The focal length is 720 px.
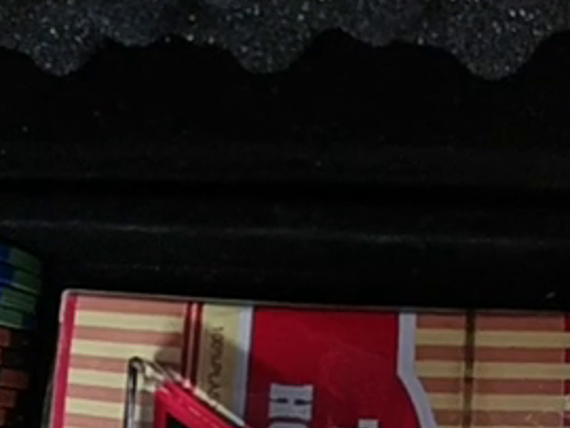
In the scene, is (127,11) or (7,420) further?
(7,420)

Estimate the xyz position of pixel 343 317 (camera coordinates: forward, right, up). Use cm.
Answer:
(11.5, 0.9, -1.7)

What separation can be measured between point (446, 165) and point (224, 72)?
1.42 inches

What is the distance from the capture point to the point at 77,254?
11.6cm

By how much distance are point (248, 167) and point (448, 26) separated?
3.6 centimetres

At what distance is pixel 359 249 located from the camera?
0.106 metres

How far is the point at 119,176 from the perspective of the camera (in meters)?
0.111

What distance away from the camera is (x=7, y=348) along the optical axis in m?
0.115

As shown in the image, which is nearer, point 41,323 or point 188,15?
point 188,15

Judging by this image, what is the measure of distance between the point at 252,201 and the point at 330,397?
0.109ft

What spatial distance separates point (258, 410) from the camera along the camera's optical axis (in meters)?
0.112

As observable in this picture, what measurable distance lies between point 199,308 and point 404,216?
1.49 inches

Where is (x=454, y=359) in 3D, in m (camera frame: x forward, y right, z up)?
(0.110, 0.027, -0.023)

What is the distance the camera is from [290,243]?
107 millimetres

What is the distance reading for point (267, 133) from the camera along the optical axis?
0.107m

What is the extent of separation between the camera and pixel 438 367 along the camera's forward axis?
110mm

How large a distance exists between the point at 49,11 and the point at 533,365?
0.302 ft

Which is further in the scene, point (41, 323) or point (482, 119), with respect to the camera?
point (41, 323)

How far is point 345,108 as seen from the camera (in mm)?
106

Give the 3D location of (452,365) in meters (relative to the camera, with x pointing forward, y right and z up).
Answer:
(0.110, 0.026, -0.024)
